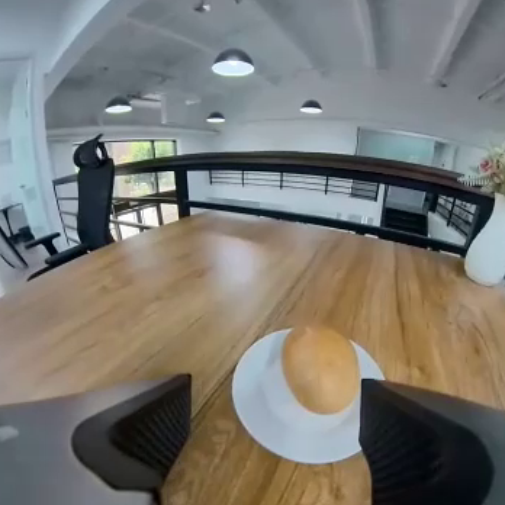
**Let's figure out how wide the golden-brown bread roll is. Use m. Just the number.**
0.064

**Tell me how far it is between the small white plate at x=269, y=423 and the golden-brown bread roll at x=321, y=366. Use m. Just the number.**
0.070

